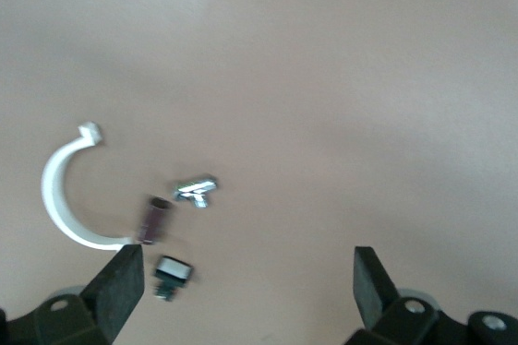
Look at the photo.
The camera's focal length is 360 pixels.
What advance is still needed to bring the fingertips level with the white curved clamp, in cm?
Around 32.4 centimetres to go.
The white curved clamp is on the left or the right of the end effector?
It's left for the white curved clamp.
